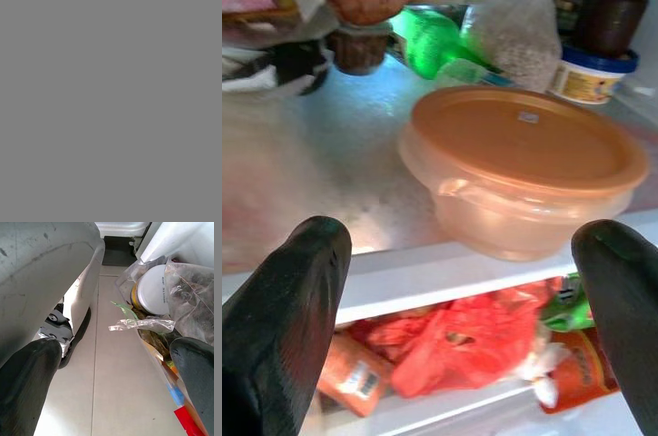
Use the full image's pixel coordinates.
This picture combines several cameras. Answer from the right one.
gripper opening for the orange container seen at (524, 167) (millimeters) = 120
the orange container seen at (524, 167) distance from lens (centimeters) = 18
